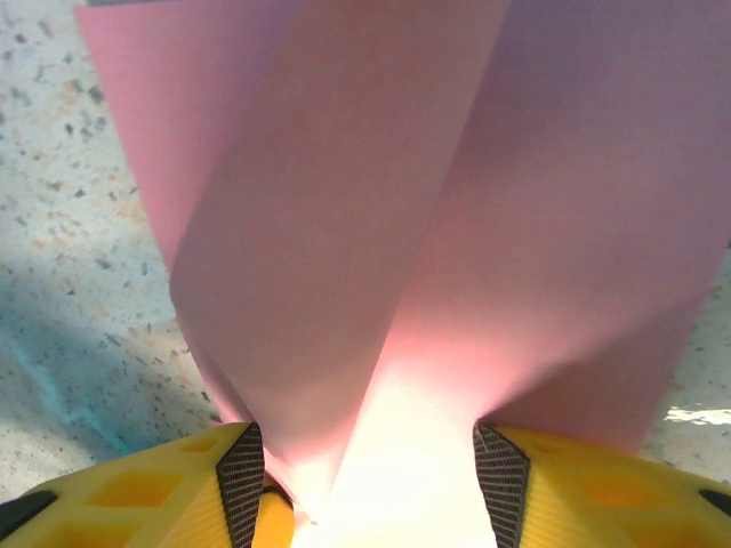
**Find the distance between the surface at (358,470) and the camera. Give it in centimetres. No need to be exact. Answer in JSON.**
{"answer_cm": 11}

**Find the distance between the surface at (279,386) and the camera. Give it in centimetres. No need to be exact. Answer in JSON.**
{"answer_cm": 10}

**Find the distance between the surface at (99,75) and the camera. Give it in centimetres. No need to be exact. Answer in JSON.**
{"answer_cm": 8}

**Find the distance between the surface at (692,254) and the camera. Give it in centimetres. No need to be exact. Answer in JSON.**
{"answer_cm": 6}

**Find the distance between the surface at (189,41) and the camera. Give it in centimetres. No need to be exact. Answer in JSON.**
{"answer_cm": 7}

